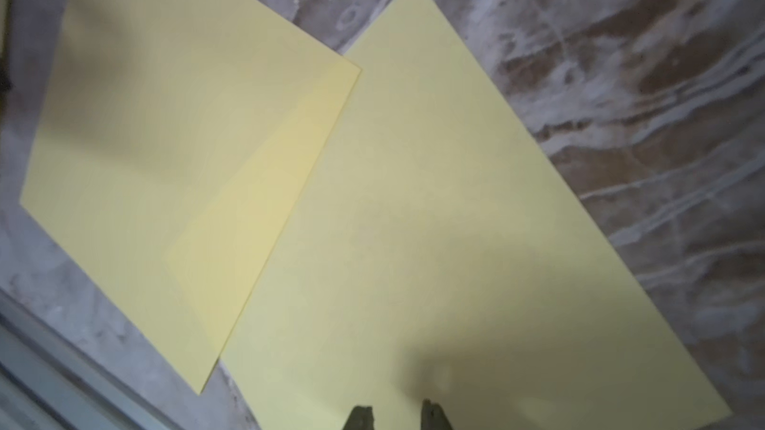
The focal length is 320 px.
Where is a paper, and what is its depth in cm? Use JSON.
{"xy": [447, 284], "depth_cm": 10.4}
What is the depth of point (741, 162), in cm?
7.9
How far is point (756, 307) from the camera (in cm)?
8.1
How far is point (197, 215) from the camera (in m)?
0.134
